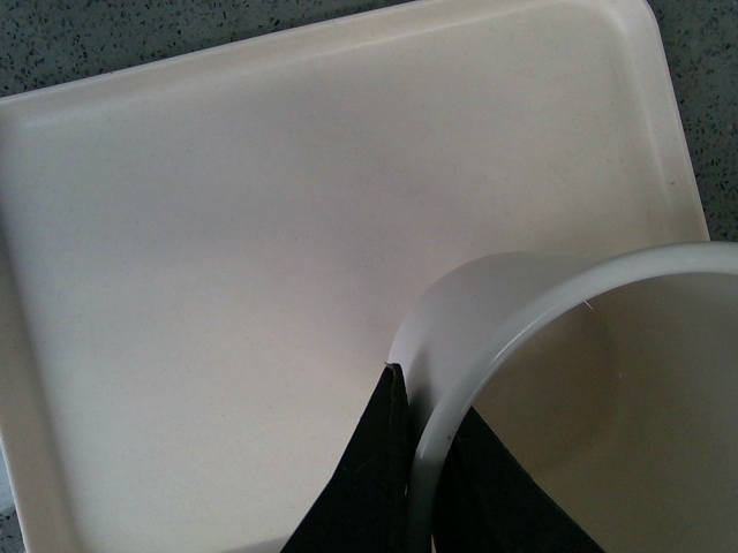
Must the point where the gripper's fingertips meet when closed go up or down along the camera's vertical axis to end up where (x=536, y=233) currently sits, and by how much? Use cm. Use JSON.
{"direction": "up", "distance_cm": 4.3}

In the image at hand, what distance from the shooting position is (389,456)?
0.230 feet

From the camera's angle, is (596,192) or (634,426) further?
(596,192)

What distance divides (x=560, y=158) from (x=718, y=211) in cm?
7.3

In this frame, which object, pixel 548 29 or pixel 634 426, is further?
pixel 548 29

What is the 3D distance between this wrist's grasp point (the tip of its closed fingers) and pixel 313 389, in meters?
0.101

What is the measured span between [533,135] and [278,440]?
170 mm

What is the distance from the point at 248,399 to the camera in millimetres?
194

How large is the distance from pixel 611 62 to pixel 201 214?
0.619ft

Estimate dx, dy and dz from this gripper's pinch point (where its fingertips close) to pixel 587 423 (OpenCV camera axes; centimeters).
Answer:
(7.0, 2.9, 6.3)

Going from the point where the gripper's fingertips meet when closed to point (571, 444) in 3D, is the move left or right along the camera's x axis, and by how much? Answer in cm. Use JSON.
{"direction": "right", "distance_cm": 6.4}

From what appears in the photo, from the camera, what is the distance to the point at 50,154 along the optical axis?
0.195 m

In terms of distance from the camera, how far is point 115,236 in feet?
0.640

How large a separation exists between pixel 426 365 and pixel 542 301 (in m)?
0.033

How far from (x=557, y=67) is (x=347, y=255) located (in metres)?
0.122

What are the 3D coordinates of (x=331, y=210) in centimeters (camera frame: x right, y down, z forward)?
(-1.5, -3.1, 19.5)

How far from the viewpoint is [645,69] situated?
0.641 ft

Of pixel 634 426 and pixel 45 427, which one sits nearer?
pixel 634 426

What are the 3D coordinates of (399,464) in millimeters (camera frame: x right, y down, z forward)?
(5, 27, 69)

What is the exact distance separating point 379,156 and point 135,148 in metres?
0.105

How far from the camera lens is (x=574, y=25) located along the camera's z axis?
0.197m

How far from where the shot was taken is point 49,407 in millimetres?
193

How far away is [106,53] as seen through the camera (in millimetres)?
195

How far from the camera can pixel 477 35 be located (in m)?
0.197

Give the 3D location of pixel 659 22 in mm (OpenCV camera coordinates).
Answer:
(126, -113, 198)
